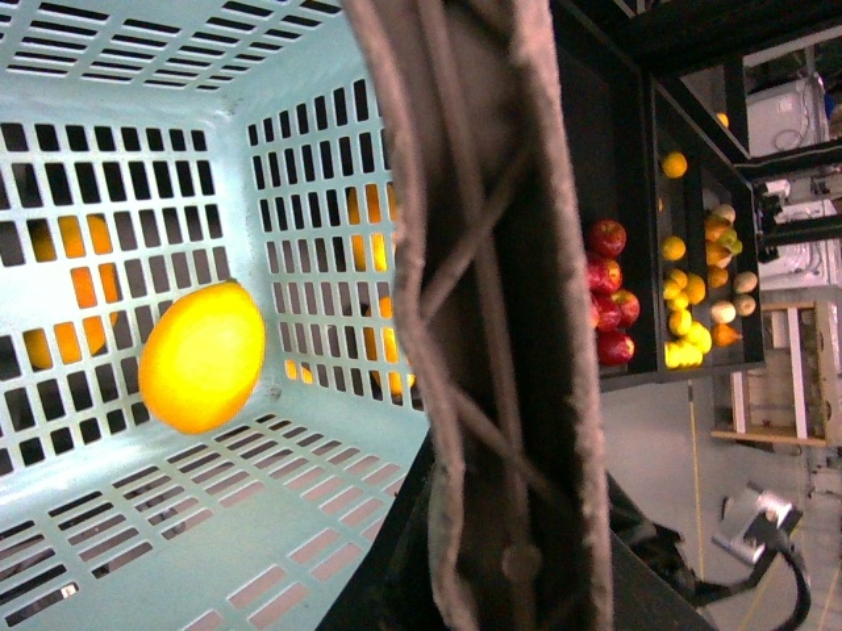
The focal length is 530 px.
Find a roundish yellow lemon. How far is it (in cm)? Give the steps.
Position in the image: (201, 356)
Edges: (163, 422), (247, 291)
Apparent size = √((247 − 163)² + (422 − 291)²) = 156 px
True size ≈ 8.4 cm
Depth = focal length × true size ÷ apparent size = 530 × 8.4 ÷ 156 = 28.5 cm
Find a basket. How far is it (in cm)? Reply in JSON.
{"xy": [159, 514], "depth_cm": 26.4}
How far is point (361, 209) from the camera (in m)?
0.281
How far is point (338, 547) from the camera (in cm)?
23.5
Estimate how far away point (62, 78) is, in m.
0.244
